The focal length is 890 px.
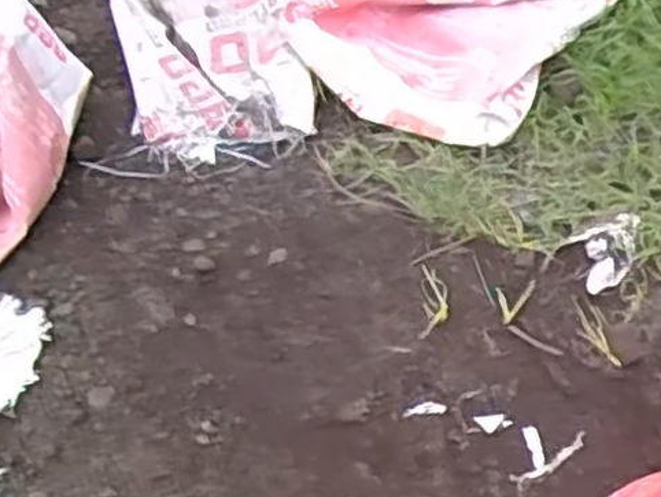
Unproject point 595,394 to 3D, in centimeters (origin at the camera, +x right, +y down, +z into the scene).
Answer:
(30.0, 16.5, 100.2)

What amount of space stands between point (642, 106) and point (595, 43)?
0.116 m

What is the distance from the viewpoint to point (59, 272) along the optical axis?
108.7 cm

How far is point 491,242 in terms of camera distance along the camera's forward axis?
1094mm

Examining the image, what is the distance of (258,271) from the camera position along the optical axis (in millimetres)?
1090

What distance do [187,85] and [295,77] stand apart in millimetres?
146

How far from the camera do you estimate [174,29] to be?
1219 mm

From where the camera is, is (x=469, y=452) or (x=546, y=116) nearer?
(x=469, y=452)

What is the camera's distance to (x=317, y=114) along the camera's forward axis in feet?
3.908

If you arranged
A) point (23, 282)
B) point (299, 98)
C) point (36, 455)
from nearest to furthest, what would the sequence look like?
point (36, 455)
point (23, 282)
point (299, 98)

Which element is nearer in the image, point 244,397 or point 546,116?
point 244,397

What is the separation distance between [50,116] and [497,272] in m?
0.576

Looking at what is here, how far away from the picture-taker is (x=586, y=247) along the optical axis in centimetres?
109.8

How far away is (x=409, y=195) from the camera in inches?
44.45

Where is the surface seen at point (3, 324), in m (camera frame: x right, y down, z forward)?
(-0.371, 0.086, 1.041)

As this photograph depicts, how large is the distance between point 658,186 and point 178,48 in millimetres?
667

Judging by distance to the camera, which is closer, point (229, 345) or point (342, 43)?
point (229, 345)

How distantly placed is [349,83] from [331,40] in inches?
2.47

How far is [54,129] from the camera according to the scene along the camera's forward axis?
3.598 ft

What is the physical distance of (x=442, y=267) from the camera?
1083 millimetres

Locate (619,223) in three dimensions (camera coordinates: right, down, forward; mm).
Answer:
(367, -32, 1112)

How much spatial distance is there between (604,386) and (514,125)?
0.365 metres

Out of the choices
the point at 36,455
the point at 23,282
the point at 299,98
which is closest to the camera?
the point at 36,455
